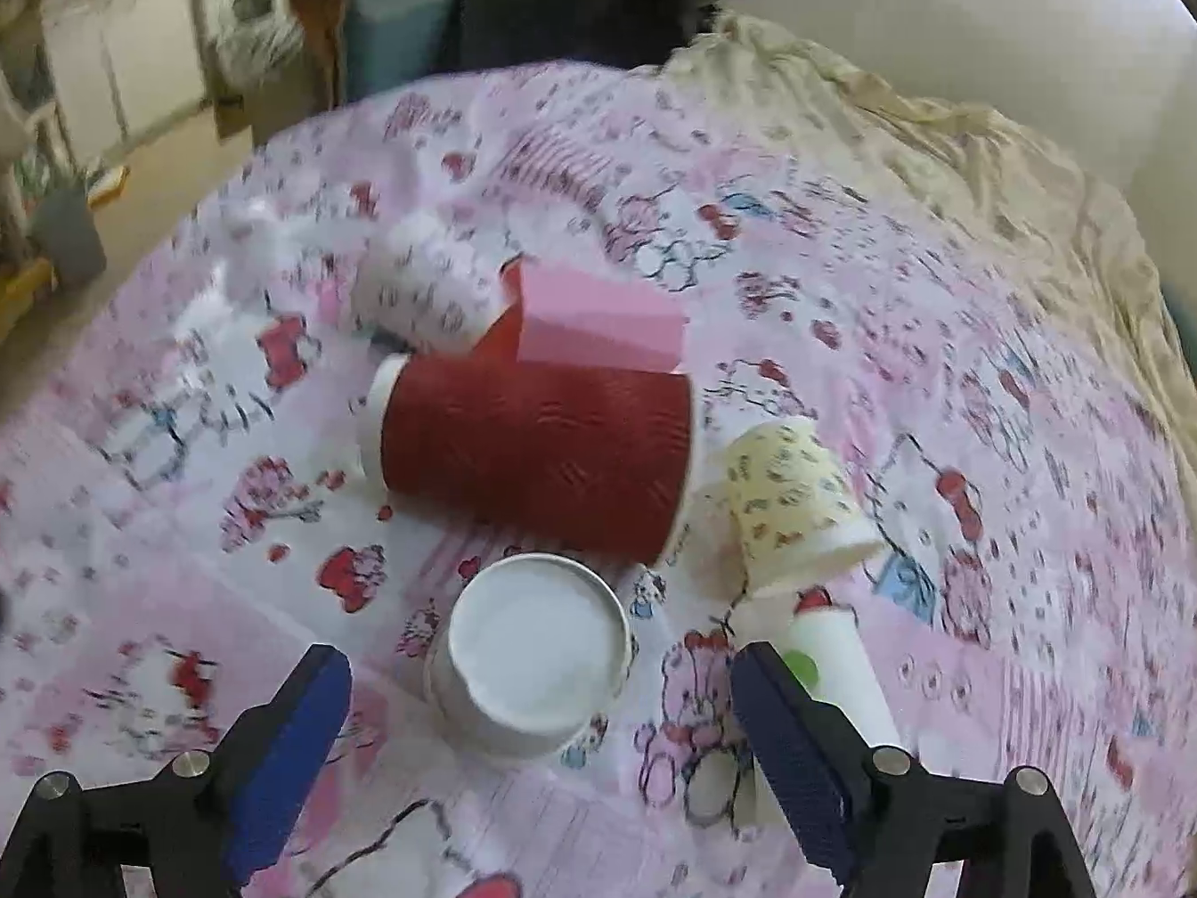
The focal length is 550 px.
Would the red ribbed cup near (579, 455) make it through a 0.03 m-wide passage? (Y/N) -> N
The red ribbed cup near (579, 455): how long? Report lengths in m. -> 0.126 m
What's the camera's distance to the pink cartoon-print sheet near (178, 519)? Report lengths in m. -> 0.224 m
